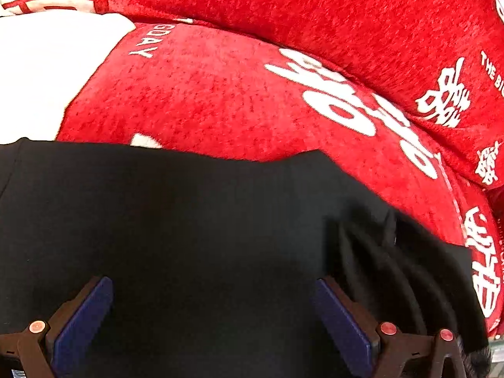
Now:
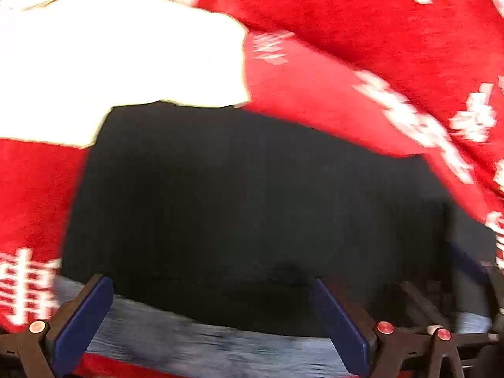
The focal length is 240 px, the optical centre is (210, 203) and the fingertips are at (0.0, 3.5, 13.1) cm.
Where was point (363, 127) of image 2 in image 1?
[238, 120]
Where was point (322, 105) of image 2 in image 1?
[176, 98]
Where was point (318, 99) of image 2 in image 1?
[175, 91]
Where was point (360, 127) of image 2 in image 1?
[230, 121]
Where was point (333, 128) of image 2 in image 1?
[177, 127]
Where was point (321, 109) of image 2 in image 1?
[169, 105]
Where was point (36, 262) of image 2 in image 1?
out of view
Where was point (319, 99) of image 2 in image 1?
[175, 91]
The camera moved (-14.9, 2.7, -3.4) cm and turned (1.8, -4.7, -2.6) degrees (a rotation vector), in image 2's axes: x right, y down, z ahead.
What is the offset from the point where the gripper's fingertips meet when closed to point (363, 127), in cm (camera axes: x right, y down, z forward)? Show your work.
Same point in image 1: (238, 120)
Lens distortion: too large to triangulate
Depth by eye ≈ 24.9 cm
Right of the camera ≈ 19.4 cm
Down from the camera ≈ -9.7 cm
Offset = (right, down, depth) − fingertips = (19.4, -9.7, 24.9) − (0.0, 3.5, 13.1) = (19.4, -13.2, 11.8) cm
Between the fingers? no
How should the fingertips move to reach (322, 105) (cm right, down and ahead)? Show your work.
Same point in image 1: (176, 98)
Lens distortion: too large to triangulate
Depth by eye ≈ 25.3 cm
Right of the camera ≈ 13.7 cm
Down from the camera ≈ -12.1 cm
Offset = (right, down, depth) − fingertips = (13.7, -12.1, 25.3) − (0.0, 3.5, 13.1) = (13.7, -15.6, 12.2) cm
Between the fingers? no
